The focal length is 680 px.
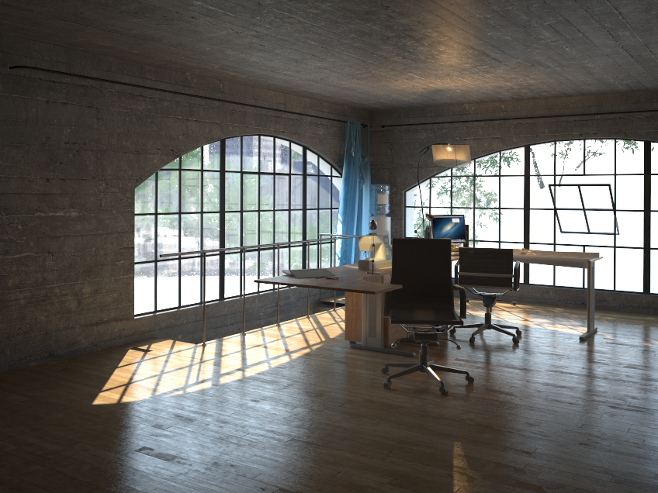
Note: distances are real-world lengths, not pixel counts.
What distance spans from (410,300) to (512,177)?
63.3 ft

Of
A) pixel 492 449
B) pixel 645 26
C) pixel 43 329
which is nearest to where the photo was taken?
pixel 492 449

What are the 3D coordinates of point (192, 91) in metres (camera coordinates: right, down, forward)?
(-1.35, -1.53, 6.60)

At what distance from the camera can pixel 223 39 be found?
508 centimetres

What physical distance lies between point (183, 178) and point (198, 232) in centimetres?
572

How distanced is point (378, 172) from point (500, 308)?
2617 mm

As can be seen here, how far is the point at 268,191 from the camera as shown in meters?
39.6

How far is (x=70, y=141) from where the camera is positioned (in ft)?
17.9

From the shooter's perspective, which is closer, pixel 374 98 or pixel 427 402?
pixel 427 402

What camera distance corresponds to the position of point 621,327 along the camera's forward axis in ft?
23.4

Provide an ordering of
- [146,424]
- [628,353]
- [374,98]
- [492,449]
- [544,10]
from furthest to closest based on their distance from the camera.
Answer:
[374,98] > [628,353] > [544,10] > [146,424] > [492,449]

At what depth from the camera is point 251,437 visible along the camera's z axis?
384 cm

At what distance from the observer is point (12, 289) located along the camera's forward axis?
511 cm

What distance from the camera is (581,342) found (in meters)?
6.40

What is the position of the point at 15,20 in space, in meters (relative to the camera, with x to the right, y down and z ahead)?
(-2.14, -1.54, 4.49)

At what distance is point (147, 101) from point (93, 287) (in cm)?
174

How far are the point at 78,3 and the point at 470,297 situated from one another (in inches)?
251

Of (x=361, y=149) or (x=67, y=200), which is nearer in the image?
(x=67, y=200)

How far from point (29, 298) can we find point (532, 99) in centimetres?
619

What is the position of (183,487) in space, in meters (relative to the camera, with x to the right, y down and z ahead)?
(-0.66, 1.10, 3.19)

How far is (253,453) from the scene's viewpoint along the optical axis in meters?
3.62

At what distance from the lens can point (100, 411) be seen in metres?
4.24

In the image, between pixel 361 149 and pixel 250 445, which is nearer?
pixel 250 445
